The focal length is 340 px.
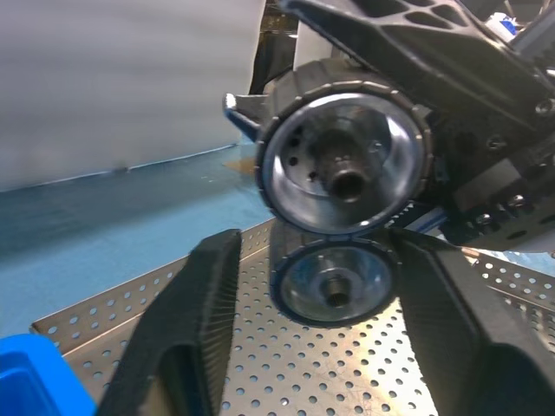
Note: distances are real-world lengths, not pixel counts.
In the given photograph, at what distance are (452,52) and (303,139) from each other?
38 millimetres

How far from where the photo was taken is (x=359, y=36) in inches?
2.90

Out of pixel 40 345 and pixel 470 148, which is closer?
pixel 470 148

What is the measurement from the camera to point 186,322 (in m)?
0.064

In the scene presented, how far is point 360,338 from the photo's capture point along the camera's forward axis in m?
0.315

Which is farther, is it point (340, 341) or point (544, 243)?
point (340, 341)

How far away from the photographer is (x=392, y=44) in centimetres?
7.3

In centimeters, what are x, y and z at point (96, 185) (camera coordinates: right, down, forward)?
(-32.0, -4.6, 59.9)

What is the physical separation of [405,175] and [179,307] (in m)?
0.059

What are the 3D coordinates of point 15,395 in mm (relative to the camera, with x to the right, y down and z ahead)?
(-161, 113, 208)

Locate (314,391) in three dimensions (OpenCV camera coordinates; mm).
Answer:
(28, 138, 259)

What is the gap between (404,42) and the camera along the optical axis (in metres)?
0.073

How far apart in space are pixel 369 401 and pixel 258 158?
244mm

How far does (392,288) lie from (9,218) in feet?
1.769

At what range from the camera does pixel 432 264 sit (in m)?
0.078

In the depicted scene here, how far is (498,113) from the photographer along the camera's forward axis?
8.3cm

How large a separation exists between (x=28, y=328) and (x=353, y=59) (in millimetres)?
342

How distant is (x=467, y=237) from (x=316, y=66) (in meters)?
0.072

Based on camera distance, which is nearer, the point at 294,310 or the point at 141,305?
the point at 294,310

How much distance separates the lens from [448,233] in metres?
0.112

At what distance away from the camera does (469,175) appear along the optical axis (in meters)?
0.100

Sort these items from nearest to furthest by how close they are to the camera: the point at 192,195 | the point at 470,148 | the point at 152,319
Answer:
the point at 152,319
the point at 470,148
the point at 192,195

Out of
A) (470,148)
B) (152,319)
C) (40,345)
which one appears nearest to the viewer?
(152,319)
